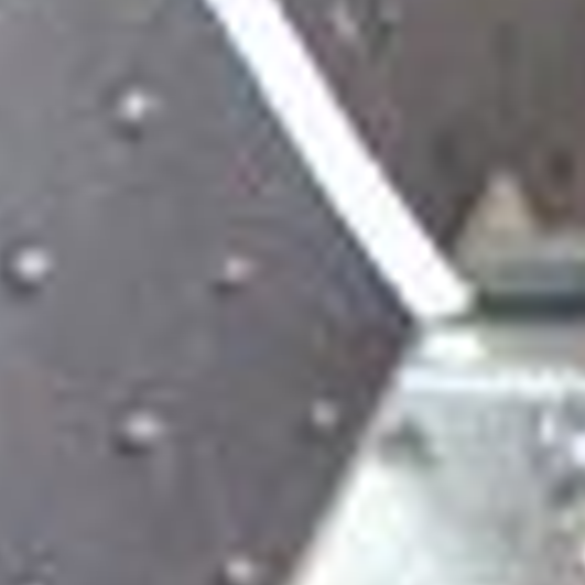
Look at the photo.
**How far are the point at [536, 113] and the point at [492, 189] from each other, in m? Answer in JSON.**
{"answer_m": 0.021}

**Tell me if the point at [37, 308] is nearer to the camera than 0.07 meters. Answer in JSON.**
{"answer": false}

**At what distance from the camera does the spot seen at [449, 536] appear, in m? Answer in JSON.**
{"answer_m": 0.191}

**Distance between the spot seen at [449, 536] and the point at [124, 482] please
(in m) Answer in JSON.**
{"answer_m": 0.059}

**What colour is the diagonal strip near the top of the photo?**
The diagonal strip is bright white.

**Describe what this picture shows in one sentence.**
A close-up shows a dark grey surface dotted with small raised bumps, a bright diagonal strip with a bit of green at its end, and pale, angular parts at the right.

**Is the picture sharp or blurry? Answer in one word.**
Blurry

